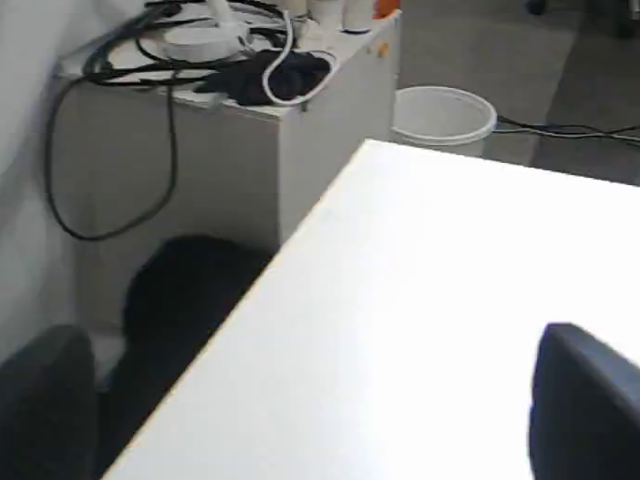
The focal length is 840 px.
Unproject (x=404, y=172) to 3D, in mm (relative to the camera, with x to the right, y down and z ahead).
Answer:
(82, -65, 812)

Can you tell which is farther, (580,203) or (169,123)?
(169,123)

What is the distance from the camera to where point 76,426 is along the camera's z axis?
0.114m

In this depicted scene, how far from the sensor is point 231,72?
129.8cm

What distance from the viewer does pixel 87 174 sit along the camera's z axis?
1.409 metres

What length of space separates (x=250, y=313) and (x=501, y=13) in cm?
282.5

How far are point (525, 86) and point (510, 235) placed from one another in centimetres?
206.5

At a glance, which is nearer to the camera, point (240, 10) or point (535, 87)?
point (240, 10)

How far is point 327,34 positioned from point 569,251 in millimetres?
859

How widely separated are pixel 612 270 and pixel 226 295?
0.704m

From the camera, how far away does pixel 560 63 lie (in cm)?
282.0

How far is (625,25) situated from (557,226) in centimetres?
254.1

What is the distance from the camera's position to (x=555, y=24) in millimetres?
3106

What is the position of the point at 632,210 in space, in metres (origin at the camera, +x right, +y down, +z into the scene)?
(0.278, -0.026, 0.758)

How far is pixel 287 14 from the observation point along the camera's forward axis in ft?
4.839

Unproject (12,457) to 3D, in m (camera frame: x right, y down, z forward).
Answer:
(-0.033, 0.023, 0.093)

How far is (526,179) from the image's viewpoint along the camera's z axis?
80.1 cm

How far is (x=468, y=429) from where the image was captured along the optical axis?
554 mm

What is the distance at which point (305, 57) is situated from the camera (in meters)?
1.330

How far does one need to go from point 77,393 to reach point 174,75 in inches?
48.69

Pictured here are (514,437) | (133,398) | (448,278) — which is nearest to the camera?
(514,437)

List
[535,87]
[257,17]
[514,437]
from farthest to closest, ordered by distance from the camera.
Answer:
[535,87]
[257,17]
[514,437]

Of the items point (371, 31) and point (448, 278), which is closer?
point (448, 278)
